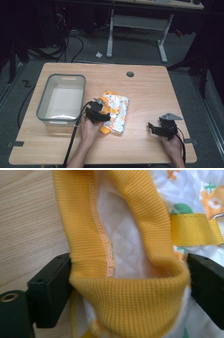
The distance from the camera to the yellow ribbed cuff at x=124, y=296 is 6.1 centimetres.
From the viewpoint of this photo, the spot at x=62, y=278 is 7.5 centimetres away.
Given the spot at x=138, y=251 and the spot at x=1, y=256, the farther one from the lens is the spot at x=1, y=256.
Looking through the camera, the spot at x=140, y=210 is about 8.0 centimetres away.
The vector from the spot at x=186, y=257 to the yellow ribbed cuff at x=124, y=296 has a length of 5.0 centimetres.
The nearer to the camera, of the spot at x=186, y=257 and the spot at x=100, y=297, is the spot at x=100, y=297.
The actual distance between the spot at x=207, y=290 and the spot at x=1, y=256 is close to 13.1 centimetres.
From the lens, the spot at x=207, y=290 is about 7.3 centimetres away.
